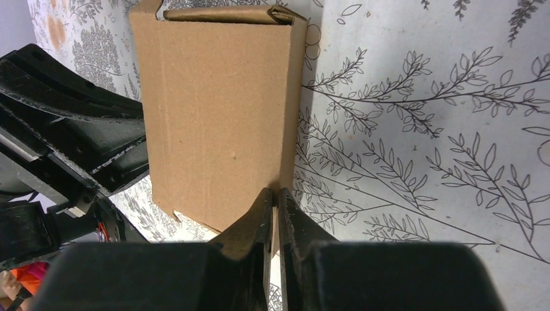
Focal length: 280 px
viewer distance to the box seen at <220, 54>: 13.7 cm
sideways alignment to the box seen at <220, 54>: 2.7 cm left
